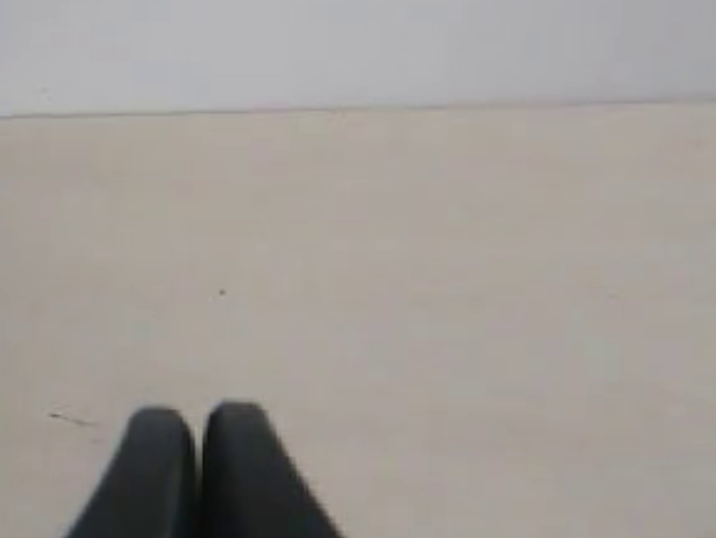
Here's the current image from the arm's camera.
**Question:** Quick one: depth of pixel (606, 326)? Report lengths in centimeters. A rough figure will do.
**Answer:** 55 cm.

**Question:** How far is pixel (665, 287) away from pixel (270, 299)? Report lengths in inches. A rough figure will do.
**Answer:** 7 in.

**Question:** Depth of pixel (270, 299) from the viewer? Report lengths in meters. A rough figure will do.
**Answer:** 0.56 m.

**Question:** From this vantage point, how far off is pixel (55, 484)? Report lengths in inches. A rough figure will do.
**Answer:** 19 in.

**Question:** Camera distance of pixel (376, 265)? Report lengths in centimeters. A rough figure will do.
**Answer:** 58 cm.

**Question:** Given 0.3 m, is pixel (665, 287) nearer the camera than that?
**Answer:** Nope.

